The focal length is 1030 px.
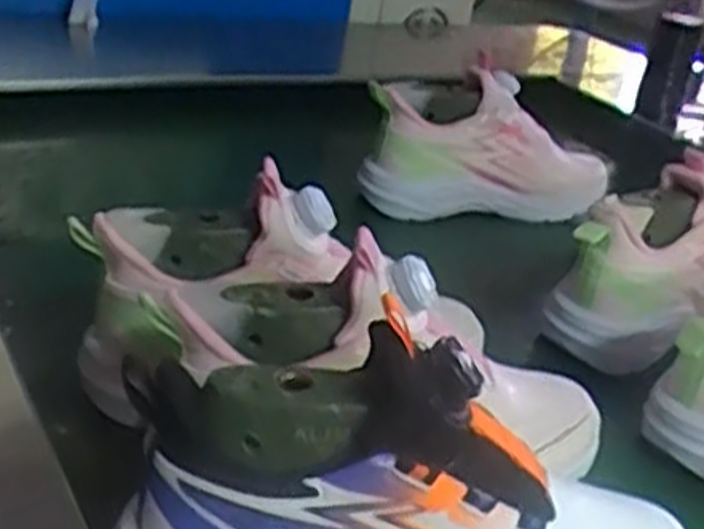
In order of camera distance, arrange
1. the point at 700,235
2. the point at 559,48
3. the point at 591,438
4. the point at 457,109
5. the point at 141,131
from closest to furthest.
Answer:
the point at 591,438, the point at 700,235, the point at 457,109, the point at 141,131, the point at 559,48

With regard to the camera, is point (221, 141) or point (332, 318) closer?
point (332, 318)

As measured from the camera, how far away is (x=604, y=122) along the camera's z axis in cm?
128.6

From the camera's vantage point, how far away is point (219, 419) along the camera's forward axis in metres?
0.43

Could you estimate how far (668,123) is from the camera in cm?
115.0

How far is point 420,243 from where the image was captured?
36.97 inches

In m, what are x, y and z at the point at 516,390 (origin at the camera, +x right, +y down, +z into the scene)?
(0.090, 0.069, 0.576)

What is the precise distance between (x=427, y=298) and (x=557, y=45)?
1.18 meters

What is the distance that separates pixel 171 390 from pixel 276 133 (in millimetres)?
808

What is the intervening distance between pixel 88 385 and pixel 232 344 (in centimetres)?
12.3

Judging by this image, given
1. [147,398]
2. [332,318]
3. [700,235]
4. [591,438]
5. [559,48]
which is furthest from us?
[559,48]

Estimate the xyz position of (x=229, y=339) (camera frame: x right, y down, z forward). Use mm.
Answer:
(-60, 37, 507)

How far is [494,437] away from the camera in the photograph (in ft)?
1.49

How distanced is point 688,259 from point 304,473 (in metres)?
0.39

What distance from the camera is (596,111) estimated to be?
129.0 centimetres

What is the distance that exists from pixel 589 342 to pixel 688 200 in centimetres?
12.5

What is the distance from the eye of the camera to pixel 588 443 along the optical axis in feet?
1.90

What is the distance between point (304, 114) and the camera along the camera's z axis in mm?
1229

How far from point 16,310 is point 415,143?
0.37 metres

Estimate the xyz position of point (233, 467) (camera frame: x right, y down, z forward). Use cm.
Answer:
(-4.9, 8.3, 42.6)

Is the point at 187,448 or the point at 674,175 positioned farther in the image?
the point at 674,175

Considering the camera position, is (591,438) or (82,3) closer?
(591,438)

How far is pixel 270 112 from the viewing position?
1.20 meters
